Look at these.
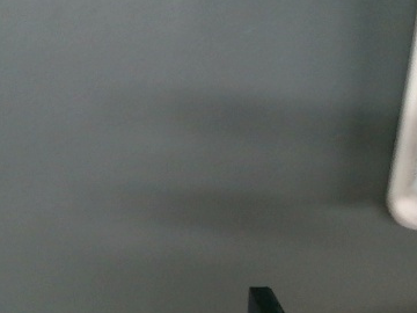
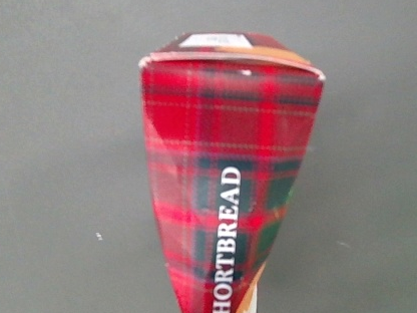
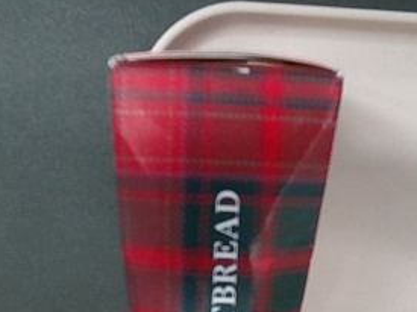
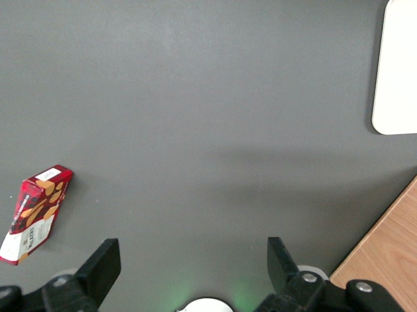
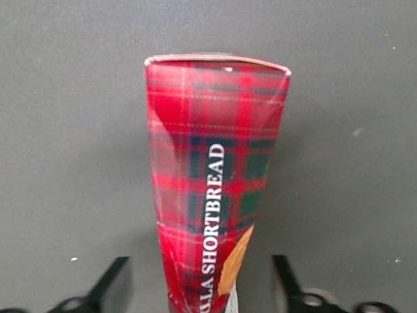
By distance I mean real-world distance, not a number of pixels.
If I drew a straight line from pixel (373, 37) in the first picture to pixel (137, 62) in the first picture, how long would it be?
Just about 20.4cm.

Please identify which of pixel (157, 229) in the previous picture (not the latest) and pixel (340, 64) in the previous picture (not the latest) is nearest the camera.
It looks like pixel (340, 64) in the previous picture (not the latest) is nearer.

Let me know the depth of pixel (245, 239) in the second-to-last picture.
62.0cm, roughly.

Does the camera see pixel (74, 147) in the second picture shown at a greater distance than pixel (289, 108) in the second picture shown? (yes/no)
Yes

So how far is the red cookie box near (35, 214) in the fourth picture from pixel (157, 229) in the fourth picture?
approx 26.1cm

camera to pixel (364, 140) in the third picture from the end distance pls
20.9cm.

